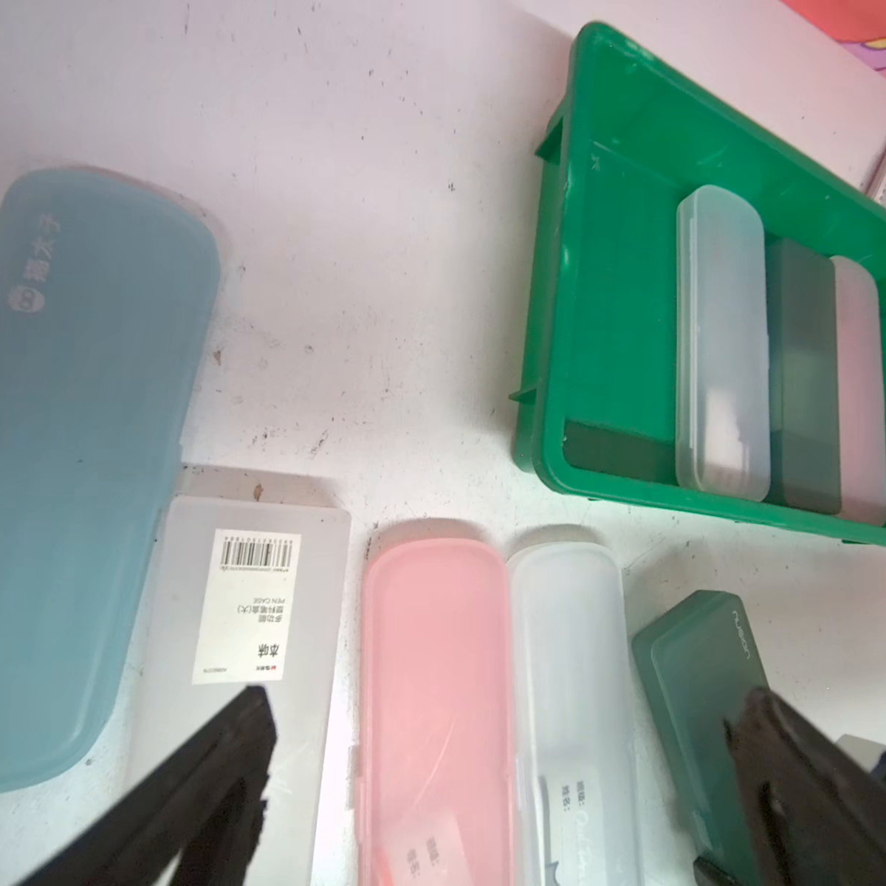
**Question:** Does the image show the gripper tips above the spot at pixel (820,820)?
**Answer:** Yes.

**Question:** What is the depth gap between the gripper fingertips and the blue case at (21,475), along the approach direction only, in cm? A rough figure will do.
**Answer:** 9 centimetres.

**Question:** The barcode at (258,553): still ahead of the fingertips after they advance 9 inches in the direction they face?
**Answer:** No.

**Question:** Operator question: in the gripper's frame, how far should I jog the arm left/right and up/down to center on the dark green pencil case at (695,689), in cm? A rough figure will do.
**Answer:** Right by 11 centimetres, then down by 16 centimetres.

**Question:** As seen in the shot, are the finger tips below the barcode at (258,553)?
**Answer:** Yes.

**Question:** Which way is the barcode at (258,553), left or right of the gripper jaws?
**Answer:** Left.

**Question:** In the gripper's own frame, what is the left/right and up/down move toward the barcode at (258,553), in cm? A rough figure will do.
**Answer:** Left by 10 centimetres, then down by 5 centimetres.

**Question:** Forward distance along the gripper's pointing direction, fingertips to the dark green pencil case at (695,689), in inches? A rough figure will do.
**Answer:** 5 inches.

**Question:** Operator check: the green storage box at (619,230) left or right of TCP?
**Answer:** Right.

